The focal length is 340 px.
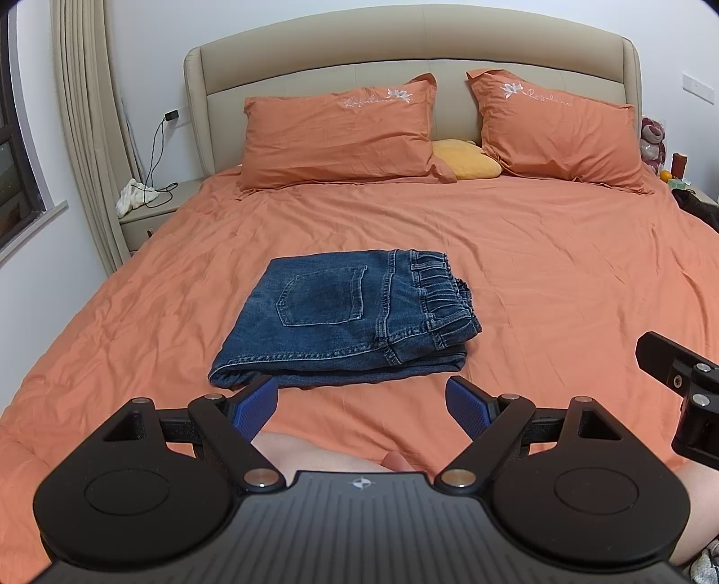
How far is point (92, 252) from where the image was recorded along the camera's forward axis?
1.257m

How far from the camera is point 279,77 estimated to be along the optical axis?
1.069 metres

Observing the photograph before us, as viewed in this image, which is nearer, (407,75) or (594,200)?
(594,200)

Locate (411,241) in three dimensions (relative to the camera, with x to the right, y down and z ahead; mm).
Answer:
(100, -114, 679)

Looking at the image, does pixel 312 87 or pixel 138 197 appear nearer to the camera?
pixel 312 87

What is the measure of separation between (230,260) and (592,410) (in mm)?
711

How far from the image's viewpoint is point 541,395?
382 millimetres

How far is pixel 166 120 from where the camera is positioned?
4.057 feet

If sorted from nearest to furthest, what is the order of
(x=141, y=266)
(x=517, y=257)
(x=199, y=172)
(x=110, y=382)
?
(x=110, y=382), (x=517, y=257), (x=141, y=266), (x=199, y=172)

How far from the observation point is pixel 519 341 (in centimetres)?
46.0

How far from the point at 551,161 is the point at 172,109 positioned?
1.615 metres

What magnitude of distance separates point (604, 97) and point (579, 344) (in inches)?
47.19

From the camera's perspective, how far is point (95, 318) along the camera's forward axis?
0.584m

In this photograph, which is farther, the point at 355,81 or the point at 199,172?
the point at 199,172

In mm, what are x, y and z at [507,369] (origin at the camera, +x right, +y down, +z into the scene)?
(200, 102, 424)

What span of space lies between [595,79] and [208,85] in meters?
1.618

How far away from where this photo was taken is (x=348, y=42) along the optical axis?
963 mm

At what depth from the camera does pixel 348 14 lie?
0.887 metres

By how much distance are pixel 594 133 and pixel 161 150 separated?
6.187 ft

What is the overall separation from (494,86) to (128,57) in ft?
5.520

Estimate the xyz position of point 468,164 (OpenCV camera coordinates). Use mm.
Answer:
(327, -408, 939)

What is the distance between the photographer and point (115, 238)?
1.261 m

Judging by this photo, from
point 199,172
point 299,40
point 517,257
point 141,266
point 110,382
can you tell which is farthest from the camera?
point 199,172
